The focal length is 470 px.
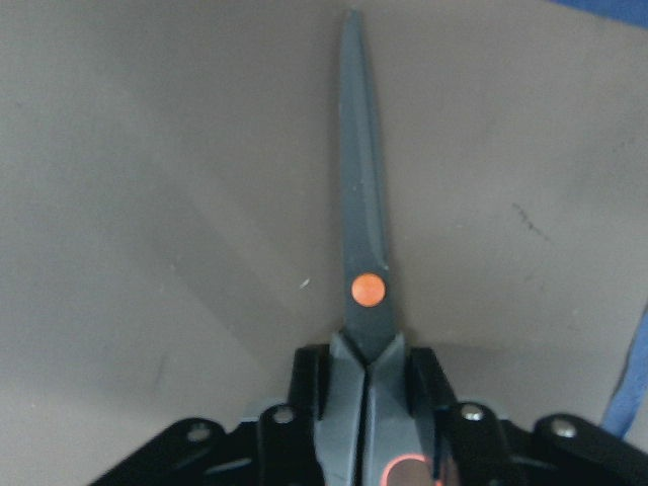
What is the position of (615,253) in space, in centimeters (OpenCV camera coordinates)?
(9.2, 0.4, 14.9)

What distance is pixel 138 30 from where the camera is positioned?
13.7cm

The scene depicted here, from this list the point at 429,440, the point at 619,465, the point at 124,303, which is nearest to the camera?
the point at 619,465

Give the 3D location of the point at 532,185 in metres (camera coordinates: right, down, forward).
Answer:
(0.063, -0.017, 0.146)

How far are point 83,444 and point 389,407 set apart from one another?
0.332 ft

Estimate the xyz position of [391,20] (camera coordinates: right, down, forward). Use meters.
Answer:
(0.019, -0.065, 0.138)

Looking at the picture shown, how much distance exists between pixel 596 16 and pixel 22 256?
0.190 m

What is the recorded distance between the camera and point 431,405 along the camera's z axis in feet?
0.407

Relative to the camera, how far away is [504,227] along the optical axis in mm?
147

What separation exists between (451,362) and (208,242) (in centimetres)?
8.7

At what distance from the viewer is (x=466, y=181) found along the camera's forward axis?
0.476 feet

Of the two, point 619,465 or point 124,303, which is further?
point 124,303

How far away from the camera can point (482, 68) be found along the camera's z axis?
141 millimetres

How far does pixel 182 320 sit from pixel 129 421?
39 mm

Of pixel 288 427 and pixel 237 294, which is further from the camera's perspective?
pixel 237 294

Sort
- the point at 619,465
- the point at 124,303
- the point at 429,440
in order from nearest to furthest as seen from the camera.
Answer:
the point at 619,465
the point at 429,440
the point at 124,303

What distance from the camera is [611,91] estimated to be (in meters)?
0.143

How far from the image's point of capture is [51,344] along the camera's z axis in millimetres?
149

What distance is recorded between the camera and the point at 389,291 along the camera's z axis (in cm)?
14.3

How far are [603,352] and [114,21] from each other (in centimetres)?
18.4

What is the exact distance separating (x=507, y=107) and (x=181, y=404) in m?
0.140

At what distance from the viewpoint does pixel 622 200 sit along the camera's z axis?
0.483ft

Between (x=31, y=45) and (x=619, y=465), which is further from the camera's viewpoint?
(x=31, y=45)
